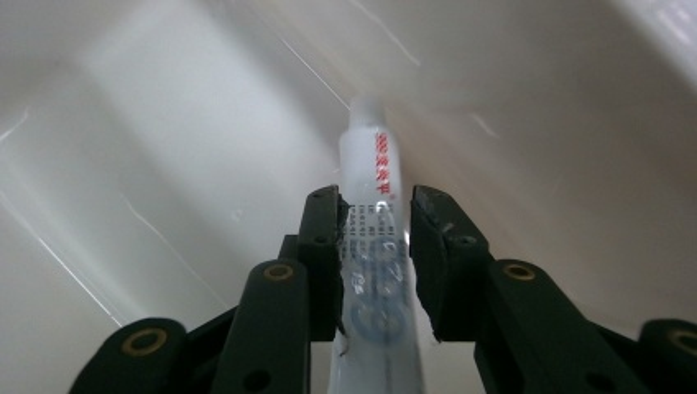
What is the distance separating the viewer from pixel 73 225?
0.554ft

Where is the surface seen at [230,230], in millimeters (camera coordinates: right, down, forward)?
(-56, 16, 172)

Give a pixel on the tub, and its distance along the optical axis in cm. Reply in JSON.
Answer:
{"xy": [165, 123], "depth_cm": 17.3}

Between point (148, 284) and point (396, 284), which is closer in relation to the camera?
point (396, 284)

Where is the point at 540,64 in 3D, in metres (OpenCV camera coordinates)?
(0.098, -0.067, 0.181)

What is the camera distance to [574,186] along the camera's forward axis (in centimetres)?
18.0

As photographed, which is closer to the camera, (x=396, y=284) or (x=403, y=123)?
(x=396, y=284)

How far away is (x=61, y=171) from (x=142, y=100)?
51 mm

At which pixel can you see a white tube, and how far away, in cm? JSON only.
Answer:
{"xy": [373, 222], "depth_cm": 9.7}

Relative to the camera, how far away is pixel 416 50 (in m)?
0.178

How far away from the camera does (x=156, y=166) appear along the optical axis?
17.2cm

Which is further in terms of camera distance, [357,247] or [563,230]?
[563,230]

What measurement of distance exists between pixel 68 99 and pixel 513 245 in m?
0.229

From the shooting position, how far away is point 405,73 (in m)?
0.178

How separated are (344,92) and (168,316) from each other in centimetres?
13.6

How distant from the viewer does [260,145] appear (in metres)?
0.174

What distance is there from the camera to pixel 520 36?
0.181 metres

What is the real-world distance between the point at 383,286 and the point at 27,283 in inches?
6.83

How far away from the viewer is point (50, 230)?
168 mm
